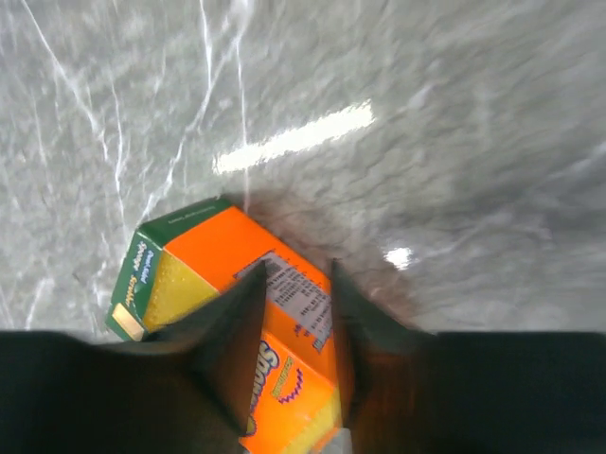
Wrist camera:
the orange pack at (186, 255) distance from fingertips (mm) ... 55
